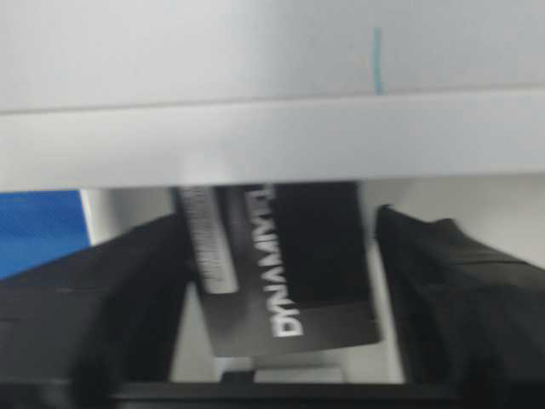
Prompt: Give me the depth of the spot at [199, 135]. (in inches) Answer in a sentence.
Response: It's about 3.9 in away.

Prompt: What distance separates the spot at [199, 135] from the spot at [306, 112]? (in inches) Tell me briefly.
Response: Estimated: 0.8 in.

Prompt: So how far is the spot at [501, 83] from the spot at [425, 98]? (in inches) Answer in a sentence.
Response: It's about 0.5 in.

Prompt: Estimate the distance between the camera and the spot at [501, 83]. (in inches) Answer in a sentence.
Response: The camera is 3.6 in from the spot at [501, 83].

